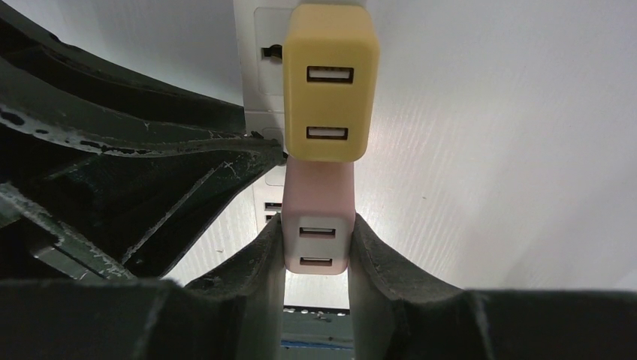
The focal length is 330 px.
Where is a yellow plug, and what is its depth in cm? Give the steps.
Pixel: (330, 46)
Endpoints: (284, 83), (375, 83)
Apparent size = 375 − 284 = 91 px
Real size ≈ 2.5 cm
Depth = focal length × real size ÷ apparent size = 330 × 2.5 ÷ 91 = 9.1 cm
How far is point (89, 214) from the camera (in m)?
0.099
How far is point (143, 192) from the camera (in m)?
0.112
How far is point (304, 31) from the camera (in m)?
0.083
